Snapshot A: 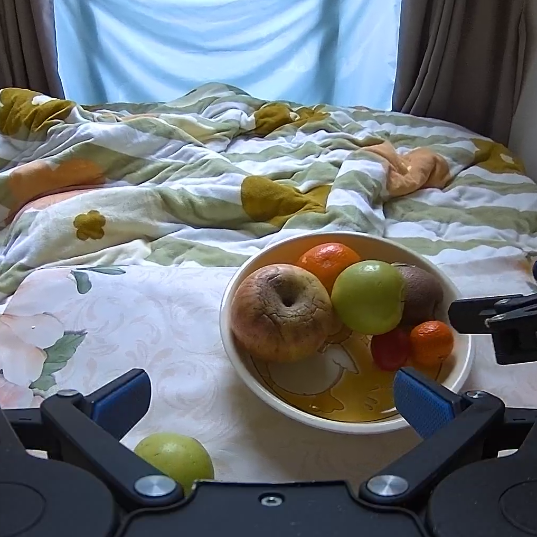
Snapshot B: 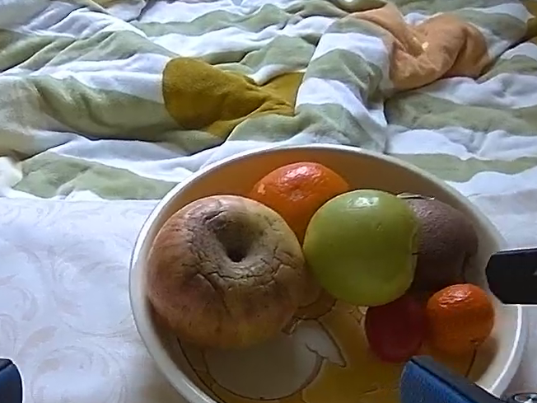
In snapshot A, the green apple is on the right.
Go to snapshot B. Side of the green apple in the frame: right.
